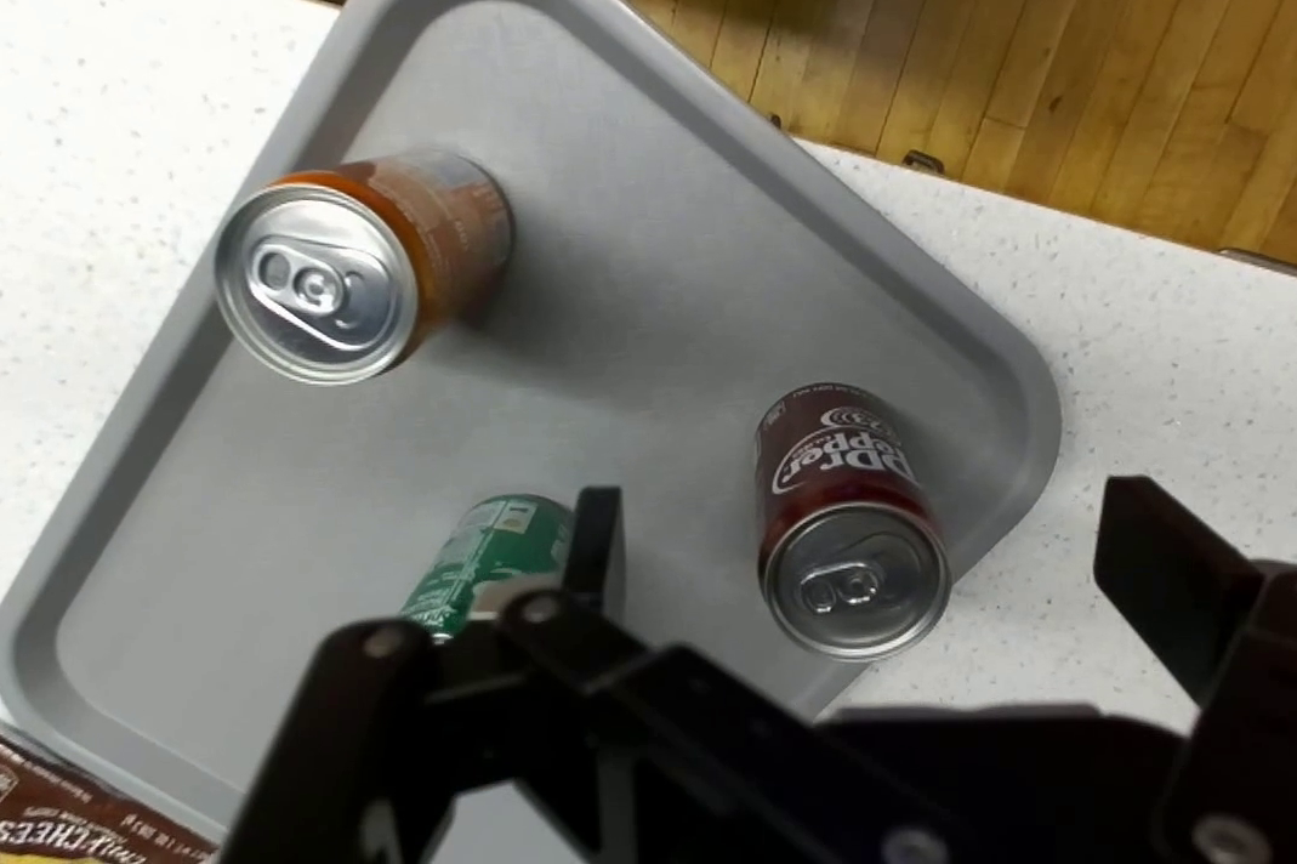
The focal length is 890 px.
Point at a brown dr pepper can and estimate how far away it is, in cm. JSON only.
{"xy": [851, 556], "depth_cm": 25.5}
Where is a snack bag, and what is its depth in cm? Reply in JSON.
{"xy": [21, 811], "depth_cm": 40.3}
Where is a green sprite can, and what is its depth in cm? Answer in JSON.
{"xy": [506, 546], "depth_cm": 32.1}
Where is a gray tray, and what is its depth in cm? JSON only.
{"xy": [716, 283], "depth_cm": 33.5}
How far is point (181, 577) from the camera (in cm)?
38.9
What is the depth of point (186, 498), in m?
0.375
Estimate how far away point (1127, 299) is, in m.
0.332
